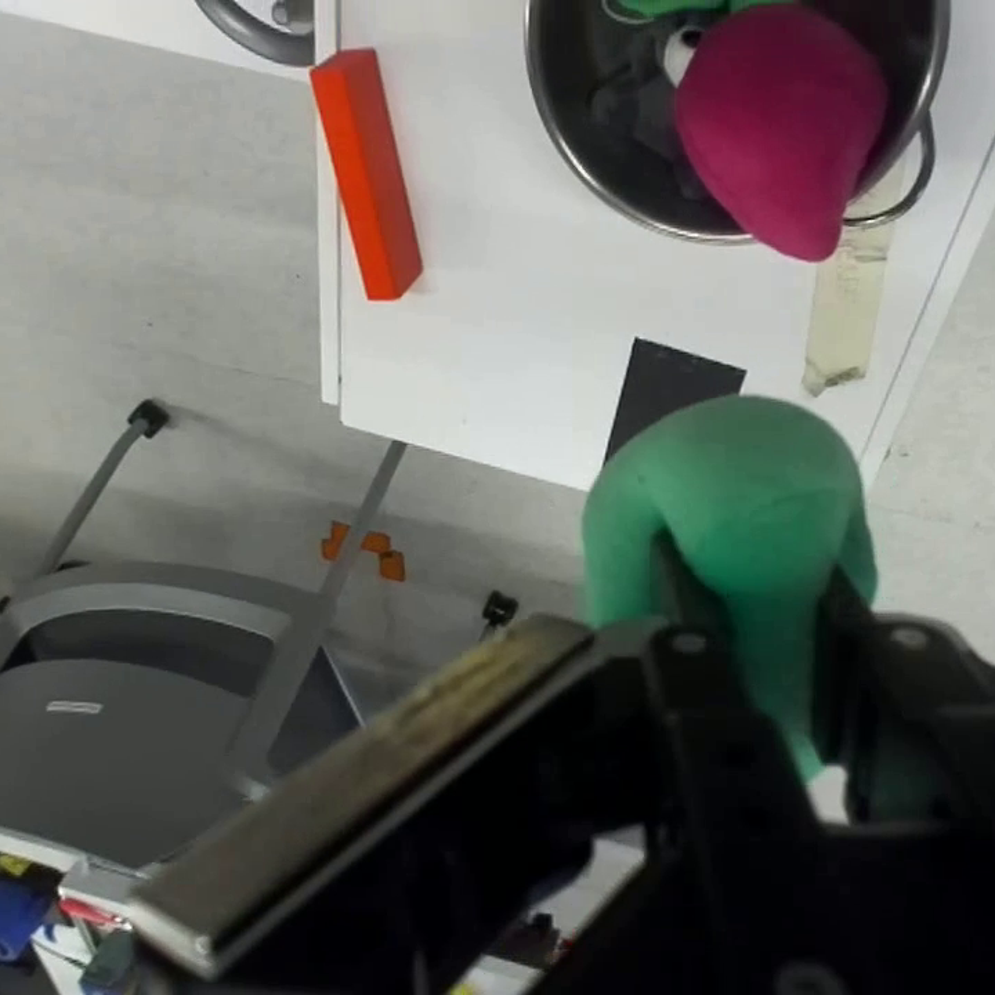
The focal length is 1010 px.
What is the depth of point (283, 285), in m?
1.42
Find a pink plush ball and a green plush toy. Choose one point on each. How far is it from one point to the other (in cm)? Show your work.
Pink plush ball: at (784, 98), depth ≈ 28.2 cm
Green plush toy: at (734, 478), depth ≈ 15.7 cm
Offset across the image ≈ 11.3 cm
Depth offset = 28.2 - 15.7 = 12.5 cm
Total distance = sqrt(offset across the image^2 + depth offset^2) = sqrt(11.3^2 + 12.5^2) = 16.9 cm
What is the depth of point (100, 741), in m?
1.10
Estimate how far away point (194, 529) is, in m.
1.77
